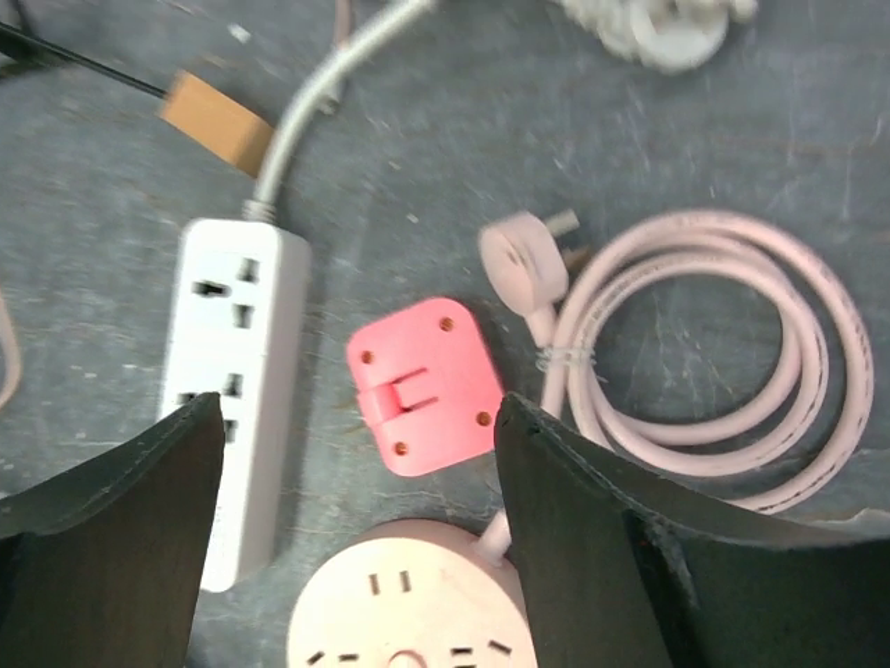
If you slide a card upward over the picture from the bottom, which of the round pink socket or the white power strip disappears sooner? the round pink socket
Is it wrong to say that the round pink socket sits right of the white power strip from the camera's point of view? no
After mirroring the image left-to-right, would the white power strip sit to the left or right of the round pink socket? right
